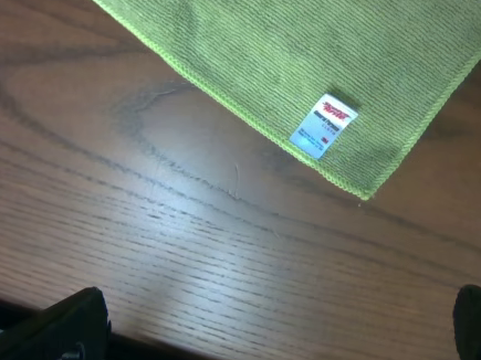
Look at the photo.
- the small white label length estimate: 35 mm
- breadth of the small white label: 22 mm
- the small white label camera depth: 206 mm
